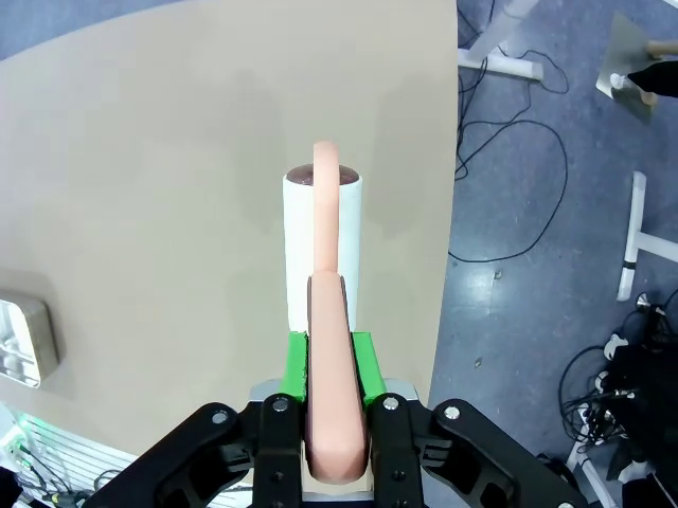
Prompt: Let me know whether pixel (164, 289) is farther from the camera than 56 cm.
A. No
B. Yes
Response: A

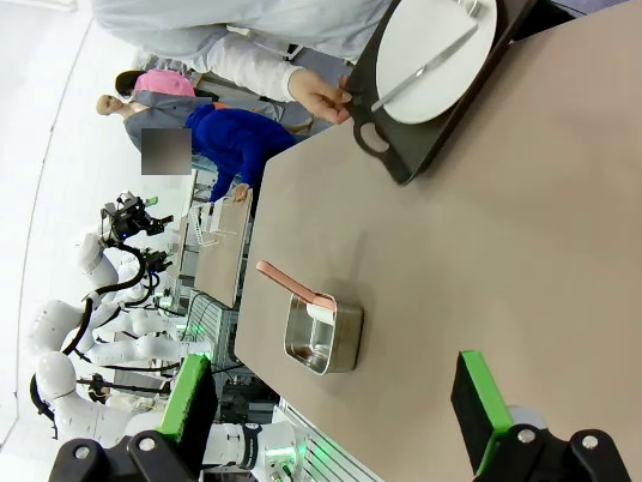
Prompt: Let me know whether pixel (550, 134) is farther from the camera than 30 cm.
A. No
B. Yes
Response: B

